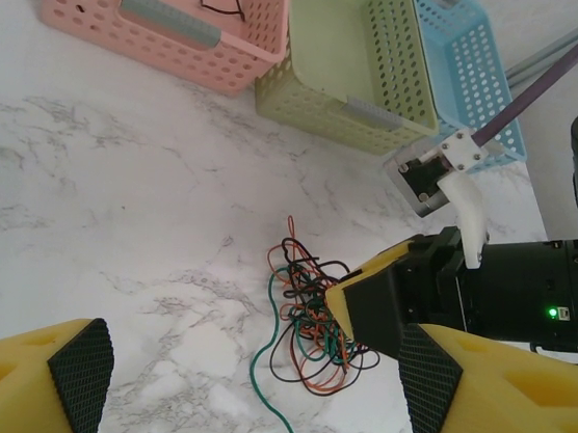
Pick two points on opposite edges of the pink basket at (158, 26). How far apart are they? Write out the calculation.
Actual size ≈ 19.7 cm
Edges: (66, 32), (286, 32)
Size in pixels = 286 - 66 = 220 px
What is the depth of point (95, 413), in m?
0.087
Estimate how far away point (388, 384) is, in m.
0.418
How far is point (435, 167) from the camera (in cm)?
22.4
